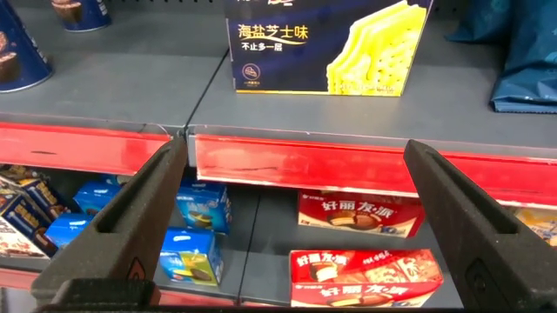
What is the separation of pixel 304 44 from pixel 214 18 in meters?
0.247

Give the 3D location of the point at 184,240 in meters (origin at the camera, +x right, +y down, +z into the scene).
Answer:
(-0.169, 0.156, 0.519)

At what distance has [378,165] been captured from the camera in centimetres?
25.7

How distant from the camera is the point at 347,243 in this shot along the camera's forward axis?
0.622 meters

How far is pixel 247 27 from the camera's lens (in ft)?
0.869

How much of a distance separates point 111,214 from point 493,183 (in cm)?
30.3

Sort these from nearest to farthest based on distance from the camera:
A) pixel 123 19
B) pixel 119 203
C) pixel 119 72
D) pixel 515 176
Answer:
pixel 119 203 < pixel 515 176 < pixel 119 72 < pixel 123 19

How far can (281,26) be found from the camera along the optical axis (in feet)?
0.869

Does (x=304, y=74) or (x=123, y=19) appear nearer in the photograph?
(x=304, y=74)

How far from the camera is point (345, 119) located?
10.84 inches

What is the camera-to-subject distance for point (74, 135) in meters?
0.257

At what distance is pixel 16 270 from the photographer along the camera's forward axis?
1.943ft

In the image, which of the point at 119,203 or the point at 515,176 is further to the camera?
the point at 515,176

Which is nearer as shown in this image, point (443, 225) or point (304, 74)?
point (443, 225)

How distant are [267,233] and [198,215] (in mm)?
159

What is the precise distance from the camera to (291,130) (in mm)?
260

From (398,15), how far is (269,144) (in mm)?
169

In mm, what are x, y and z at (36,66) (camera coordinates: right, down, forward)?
(-261, -96, 305)

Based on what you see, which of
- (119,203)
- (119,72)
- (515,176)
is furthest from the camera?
(119,72)

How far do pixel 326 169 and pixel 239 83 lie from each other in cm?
13.0

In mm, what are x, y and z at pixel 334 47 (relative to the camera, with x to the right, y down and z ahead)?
(57, -107, 280)

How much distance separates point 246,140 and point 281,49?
0.328ft

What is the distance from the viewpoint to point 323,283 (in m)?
0.478
